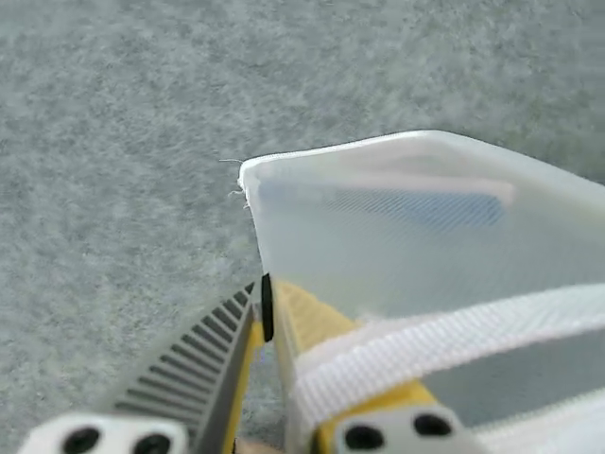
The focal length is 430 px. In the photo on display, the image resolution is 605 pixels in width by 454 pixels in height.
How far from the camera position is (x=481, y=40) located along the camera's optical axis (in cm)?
25.2

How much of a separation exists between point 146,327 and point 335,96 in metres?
0.18

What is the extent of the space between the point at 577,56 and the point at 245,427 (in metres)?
0.31

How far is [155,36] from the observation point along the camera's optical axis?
0.24 metres

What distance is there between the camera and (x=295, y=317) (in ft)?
0.28

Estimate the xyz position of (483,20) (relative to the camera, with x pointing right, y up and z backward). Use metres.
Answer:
(0.110, 0.117, -0.250)

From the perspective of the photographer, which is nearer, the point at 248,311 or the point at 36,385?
the point at 248,311

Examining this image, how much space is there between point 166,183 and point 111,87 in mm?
61

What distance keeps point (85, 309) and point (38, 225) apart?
5.7 centimetres

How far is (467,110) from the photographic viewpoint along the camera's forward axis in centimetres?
25.7

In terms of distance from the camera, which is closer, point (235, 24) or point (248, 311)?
point (248, 311)

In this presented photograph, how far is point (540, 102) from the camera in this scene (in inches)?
10.19

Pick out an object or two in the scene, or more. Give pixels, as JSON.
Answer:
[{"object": "pouch", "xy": [397, 236]}]

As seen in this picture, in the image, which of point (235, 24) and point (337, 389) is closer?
point (337, 389)

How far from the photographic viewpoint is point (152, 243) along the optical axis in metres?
0.26

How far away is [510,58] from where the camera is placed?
254 millimetres

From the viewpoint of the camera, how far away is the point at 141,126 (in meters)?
0.25

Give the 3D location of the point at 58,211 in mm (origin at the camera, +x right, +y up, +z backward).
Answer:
(-138, 6, -254)
